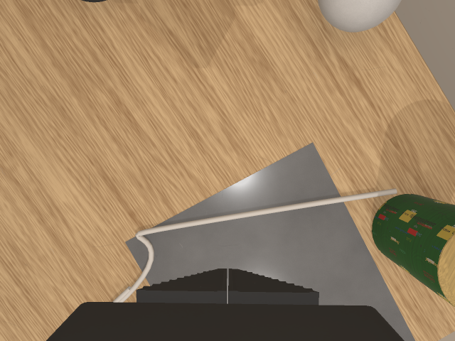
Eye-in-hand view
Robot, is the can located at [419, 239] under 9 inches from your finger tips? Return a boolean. True
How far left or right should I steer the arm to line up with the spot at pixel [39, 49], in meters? Roughly 0.198 meters left for the spot at pixel [39, 49].
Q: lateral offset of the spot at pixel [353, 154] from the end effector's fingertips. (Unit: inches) Estimate: 5.2 inches right.
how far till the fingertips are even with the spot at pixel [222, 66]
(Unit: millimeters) That'd be 163 millimeters.
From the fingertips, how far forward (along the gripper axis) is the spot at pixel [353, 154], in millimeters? The spot at pixel [353, 154]: 161 millimeters.
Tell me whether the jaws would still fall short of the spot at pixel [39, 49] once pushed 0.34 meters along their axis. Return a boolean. False
